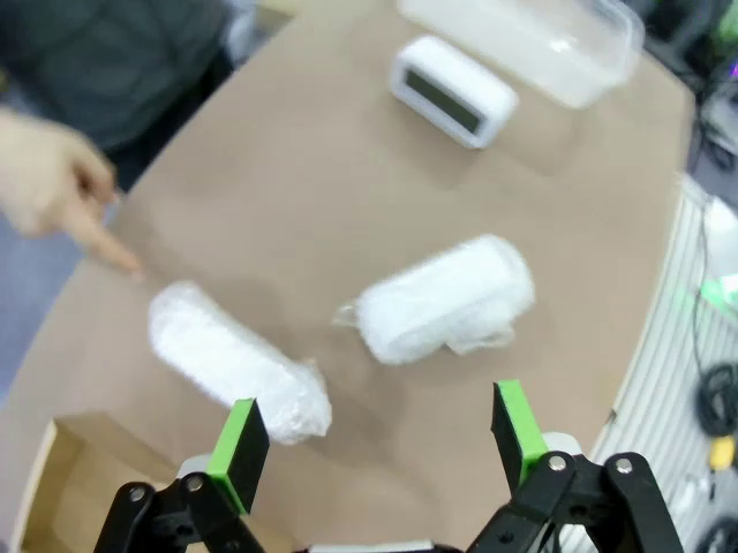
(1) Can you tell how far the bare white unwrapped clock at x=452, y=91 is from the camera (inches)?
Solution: Close to 16.3 inches.
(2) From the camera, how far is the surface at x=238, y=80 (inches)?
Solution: Looks like 18.2 inches.
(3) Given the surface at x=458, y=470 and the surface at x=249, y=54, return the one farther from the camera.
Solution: The surface at x=249, y=54, I'd say.
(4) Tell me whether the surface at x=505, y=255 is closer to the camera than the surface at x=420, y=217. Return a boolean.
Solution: True
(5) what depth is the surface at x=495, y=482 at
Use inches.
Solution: It's about 15.3 inches away.
